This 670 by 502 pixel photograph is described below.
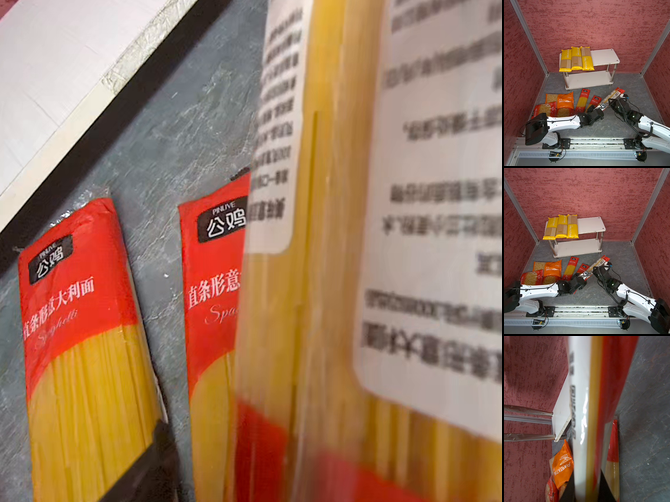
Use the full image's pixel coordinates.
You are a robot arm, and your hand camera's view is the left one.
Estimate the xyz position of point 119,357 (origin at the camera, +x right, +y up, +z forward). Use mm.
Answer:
(-75, -59, 262)

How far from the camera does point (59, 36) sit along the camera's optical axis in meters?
0.351

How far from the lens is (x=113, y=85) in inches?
12.05

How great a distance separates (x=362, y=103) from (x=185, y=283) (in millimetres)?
203

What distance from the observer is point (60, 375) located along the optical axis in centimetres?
26.8

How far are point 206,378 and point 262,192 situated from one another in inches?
6.24

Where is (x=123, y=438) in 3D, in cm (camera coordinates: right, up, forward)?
(-6.6, -9.4, 23.8)

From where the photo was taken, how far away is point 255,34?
0.341 m

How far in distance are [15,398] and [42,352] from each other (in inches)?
2.55

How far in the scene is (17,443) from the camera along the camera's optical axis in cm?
30.8

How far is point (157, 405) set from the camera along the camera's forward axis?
251mm

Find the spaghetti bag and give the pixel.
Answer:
(342, 120)

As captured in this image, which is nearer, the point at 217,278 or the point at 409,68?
the point at 409,68

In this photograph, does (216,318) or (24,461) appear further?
(24,461)

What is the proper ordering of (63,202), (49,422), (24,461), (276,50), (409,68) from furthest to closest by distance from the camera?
1. (63,202)
2. (24,461)
3. (49,422)
4. (276,50)
5. (409,68)

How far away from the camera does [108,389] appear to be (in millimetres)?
253

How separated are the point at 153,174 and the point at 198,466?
208 mm

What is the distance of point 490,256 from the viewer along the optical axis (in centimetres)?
4.4
